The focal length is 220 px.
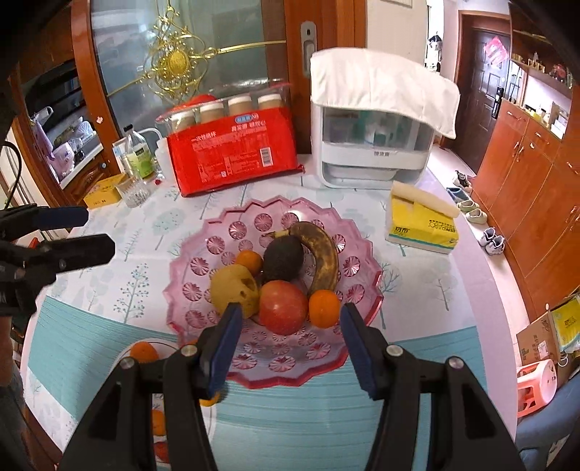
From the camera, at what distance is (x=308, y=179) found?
501mm

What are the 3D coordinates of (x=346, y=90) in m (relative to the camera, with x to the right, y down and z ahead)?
(0.090, -0.257, 0.282)

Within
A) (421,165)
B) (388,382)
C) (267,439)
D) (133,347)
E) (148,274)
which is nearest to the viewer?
(388,382)

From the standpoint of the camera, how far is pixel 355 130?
0.36 metres

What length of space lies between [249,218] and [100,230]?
47.6 cm

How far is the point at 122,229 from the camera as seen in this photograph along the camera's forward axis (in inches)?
17.31

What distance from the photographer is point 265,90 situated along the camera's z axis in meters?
0.41

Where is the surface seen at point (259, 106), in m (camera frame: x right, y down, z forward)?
(-0.070, -0.318, 0.416)

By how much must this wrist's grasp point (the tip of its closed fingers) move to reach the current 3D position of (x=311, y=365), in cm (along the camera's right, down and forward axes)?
(2.0, 8.0, 7.2)

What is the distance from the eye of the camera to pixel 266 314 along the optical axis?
0.800 ft

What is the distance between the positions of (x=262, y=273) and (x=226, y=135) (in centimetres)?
31.3

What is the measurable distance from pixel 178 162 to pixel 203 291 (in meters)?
0.32

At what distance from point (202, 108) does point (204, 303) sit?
0.41 metres

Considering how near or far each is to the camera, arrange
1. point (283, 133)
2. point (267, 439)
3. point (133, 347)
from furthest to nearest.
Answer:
point (283, 133) → point (133, 347) → point (267, 439)

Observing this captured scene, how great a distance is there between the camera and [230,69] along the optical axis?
42.9 cm

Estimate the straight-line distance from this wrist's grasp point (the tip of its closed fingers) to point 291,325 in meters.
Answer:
0.12

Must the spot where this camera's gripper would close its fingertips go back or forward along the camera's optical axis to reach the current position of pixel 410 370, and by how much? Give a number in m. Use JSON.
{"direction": "back", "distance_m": 0.067}

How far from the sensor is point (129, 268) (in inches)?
14.32

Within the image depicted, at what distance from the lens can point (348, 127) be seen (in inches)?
14.11

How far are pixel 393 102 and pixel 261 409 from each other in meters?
0.49

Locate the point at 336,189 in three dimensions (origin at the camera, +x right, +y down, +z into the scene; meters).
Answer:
(0.100, -0.131, 0.469)

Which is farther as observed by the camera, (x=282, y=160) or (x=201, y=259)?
(x=282, y=160)

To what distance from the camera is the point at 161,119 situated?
0.38 metres

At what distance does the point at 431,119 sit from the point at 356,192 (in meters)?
0.23

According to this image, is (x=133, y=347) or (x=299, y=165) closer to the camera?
(x=133, y=347)

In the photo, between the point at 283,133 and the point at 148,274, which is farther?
the point at 283,133

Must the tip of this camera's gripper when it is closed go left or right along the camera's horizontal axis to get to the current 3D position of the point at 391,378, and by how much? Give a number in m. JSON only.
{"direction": "right", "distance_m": 0.034}
